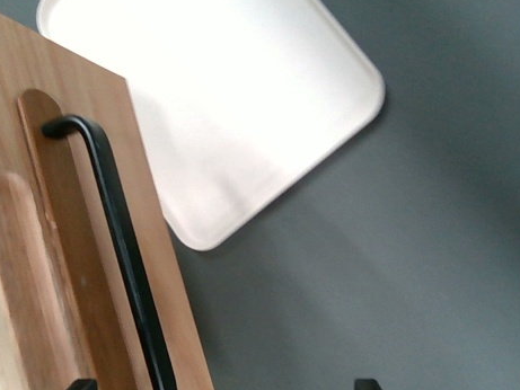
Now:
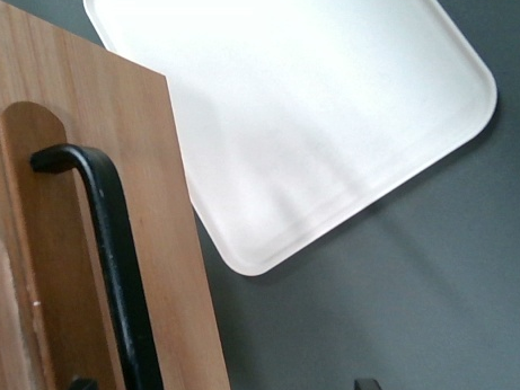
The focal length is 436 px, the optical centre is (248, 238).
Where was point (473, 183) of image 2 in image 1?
[373, 156]
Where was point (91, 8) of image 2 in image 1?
[45, 28]
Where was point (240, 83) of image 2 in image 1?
[183, 89]
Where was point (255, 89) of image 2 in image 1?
[196, 93]
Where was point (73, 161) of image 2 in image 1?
[75, 125]
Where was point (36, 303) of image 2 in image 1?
[54, 227]
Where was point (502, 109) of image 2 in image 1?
[390, 98]
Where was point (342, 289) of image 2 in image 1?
[280, 253]
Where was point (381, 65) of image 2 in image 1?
[296, 69]
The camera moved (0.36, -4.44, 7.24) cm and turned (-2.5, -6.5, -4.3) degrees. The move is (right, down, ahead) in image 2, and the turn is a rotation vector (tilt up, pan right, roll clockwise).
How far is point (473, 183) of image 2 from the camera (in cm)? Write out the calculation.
In image 1: (373, 156)
Lens distortion: small
Corrected for the turn = (373, 156) rotated by (2.5, 6.5, 4.3) degrees = (437, 144)
Shift in y = 144 - 183 = -39 px
Pixels from centre = 144 - 238 = -94 px
Depth = (focal length * move down - pixels from centre * move ahead) / shift = (436 * (-4.44) - (-94) * 7.24) / (-39) = (-1935.84 - (-680.56)) / (-39) = -1255.28 / (-39) = 32.2 cm
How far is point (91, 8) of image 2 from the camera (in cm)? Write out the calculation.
In image 1: (45, 28)
Lens distortion: small
Corrected for the turn = (45, 28) rotated by (2.5, 6.5, 4.3) degrees = (115, 1)
Shift in x = 115 - 91 = 24 px
Pixels from centre = 115 - 248 = -133 px
Depth = (focal length * move right - pixels from centre * move ahead) / shift = (436 * 0.36 - (-133) * 7.24) / 24 = (156.96 - (-962.92)) / 24 = 1119.88 / 24 = 46.7 cm
